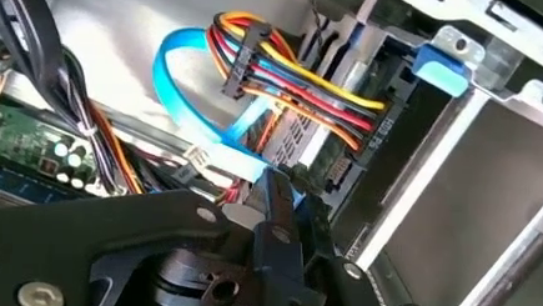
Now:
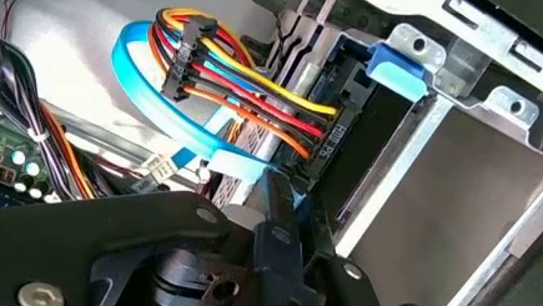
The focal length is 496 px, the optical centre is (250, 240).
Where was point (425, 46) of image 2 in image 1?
[466, 46]
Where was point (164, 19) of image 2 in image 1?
[221, 23]
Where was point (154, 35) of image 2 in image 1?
[212, 39]
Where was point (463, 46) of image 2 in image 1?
[499, 44]
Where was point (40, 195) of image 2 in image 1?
[82, 185]
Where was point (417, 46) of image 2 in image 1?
[459, 46]
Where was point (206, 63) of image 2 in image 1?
[263, 64]
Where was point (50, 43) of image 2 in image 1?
[88, 39]
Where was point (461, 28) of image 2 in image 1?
[501, 30]
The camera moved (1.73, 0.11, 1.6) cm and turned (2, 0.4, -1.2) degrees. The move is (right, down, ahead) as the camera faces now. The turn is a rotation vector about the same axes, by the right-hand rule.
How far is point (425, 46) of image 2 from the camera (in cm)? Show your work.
Match in image 1: (466, 46)
Lens distortion: small
Corrected for the turn = (466, 46) rotated by (-2, -0.4, 1.2) degrees = (463, 71)
Shift in x = 463 - 425 = 38 px
Pixels from centre = 463 - 250 = 213 px
Depth = (focal length * move right - pixels from centre * move ahead) / shift = (496 * 1.73 - 213 * 1.6) / 38 = (858.08 - 340.8) / 38 = 517.28 / 38 = 13.6 cm
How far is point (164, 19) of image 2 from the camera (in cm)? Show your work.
Match in image 1: (221, 23)
Lens distortion: small
Corrected for the turn = (221, 23) rotated by (-2, -0.4, 1.2) degrees = (222, 43)
Shift in x = 222 - 164 = 58 px
Pixels from centre = 222 - 250 = -28 px
Depth = (focal length * move right - pixels from centre * move ahead) / shift = (496 * 1.73 - (-28) * 1.6) / 58 = (858.08 - (-44.8)) / 58 = 902.88 / 58 = 15.6 cm
